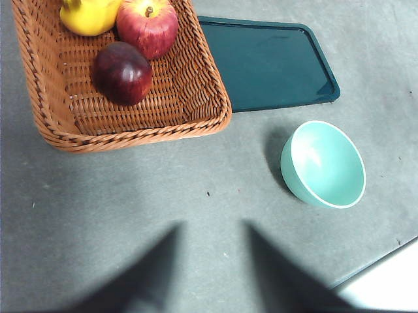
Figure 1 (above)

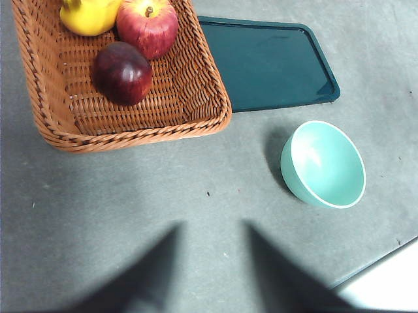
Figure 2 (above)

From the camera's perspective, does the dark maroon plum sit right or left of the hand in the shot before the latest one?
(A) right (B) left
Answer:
B
